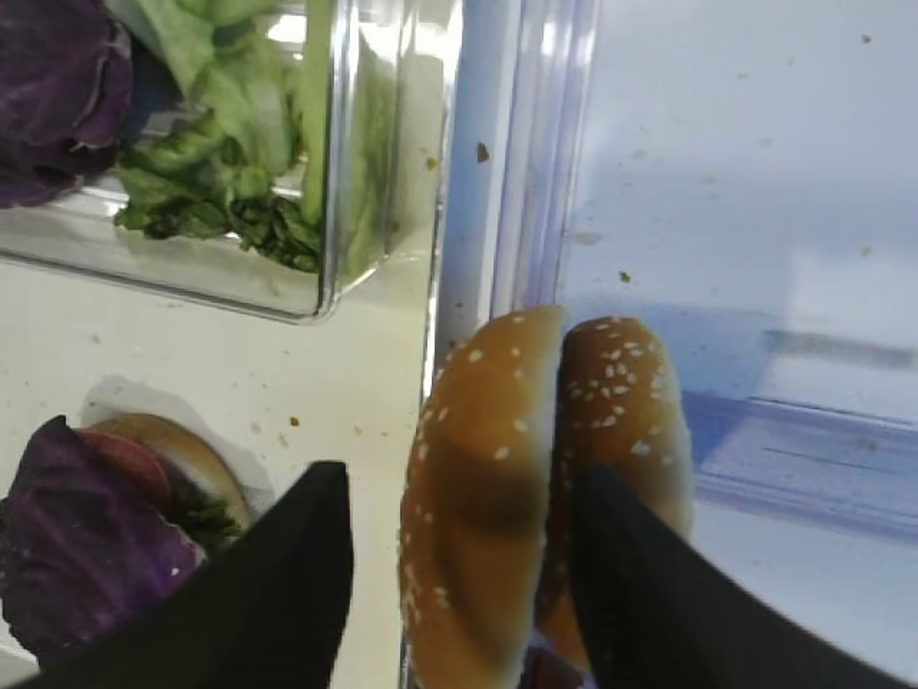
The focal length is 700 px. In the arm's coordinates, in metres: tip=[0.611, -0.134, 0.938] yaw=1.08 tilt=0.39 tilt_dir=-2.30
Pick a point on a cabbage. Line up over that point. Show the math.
Cabbage: pixel (65, 50)
Spot straight below the gripper: (476, 495)
Offset right in the picture ≈ -0.159 m
Offset up in the picture ≈ 0.083 m
Picture right, in the arm's axes = (cos(yaw), sin(yaw)) = (cos(1.08), sin(1.08)) = (0.471, 0.882)
Picture up, in the arm's axes = (-sin(yaw), cos(yaw)) = (-0.882, 0.471)
Move = offset right × picture right + offset up × picture up = -0.159 × (0.471, 0.882) + 0.083 × (-0.882, 0.471) = (-0.148, -0.101) m
New position = tip + move = (0.611, -0.134) + (-0.148, -0.101) = (0.463, -0.235) m
Distance to move = √((-0.148)² + (-0.101)²) = 0.179 m
Lined up to begin with (within 0.02 m)? 0.179 ≥ 0.02, so no
